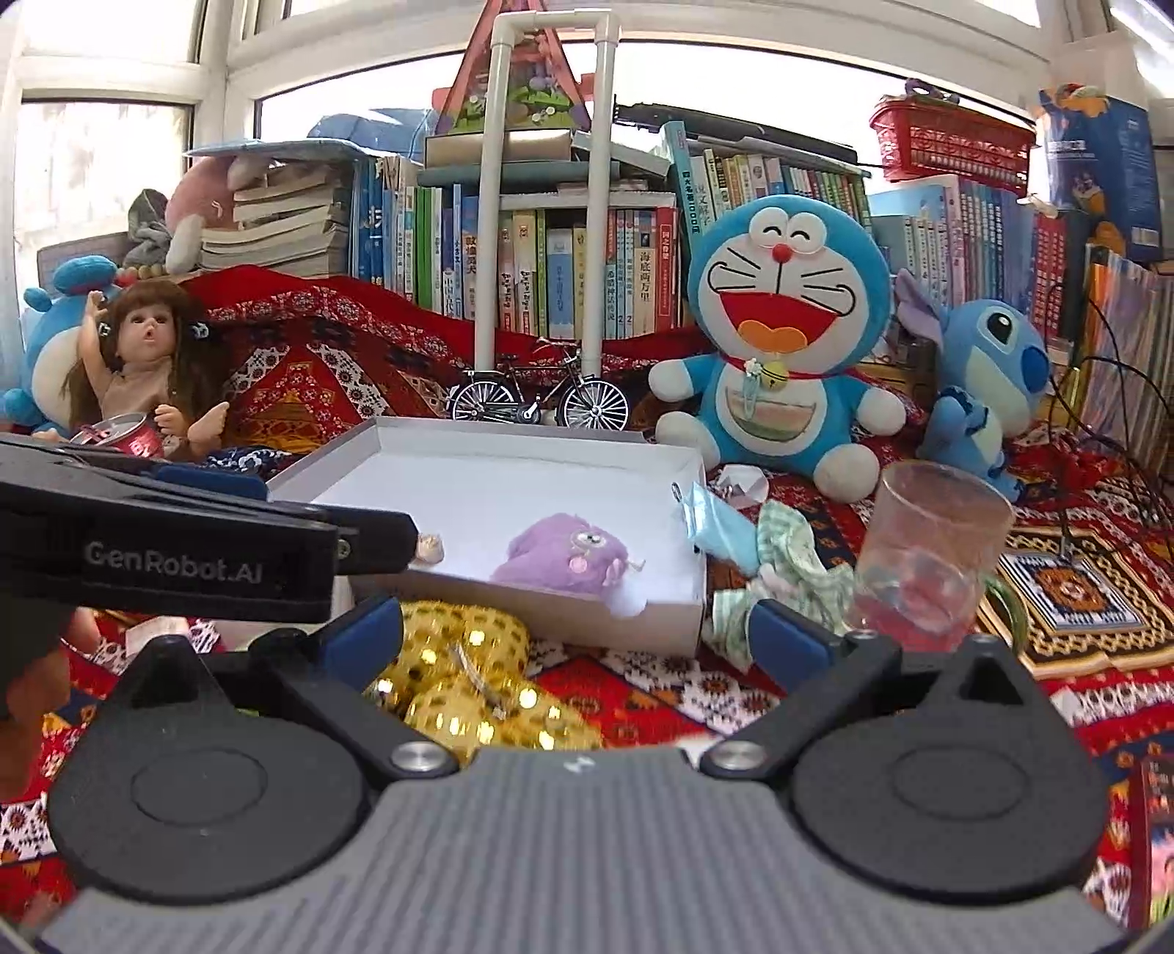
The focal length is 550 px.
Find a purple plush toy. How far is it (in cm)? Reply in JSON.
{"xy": [564, 555], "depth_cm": 27.7}
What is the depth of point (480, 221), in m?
0.506
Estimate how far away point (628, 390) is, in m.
0.551
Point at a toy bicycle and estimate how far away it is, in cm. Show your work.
Location: (580, 398)
Edges: (466, 377), (617, 387)
Size in pixels = sqrt((617 - 466)**2 + (387 - 377)**2) = 151 px
Physical size ~ 15.0 cm
Distance from the camera = focal length * physical size / size in pixels = 550 * 15.0 / 151 = 54.6 cm
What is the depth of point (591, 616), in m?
0.255
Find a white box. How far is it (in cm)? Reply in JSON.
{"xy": [475, 485], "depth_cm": 43.2}
